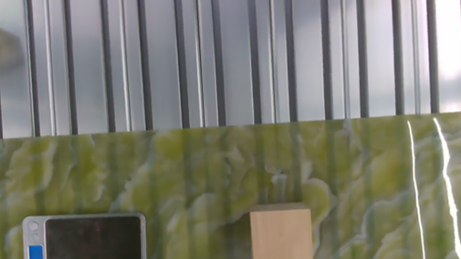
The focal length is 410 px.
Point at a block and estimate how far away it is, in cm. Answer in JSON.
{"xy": [282, 243], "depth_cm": 40.3}
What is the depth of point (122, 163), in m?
0.450
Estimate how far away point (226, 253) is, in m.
0.458
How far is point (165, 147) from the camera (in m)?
0.452
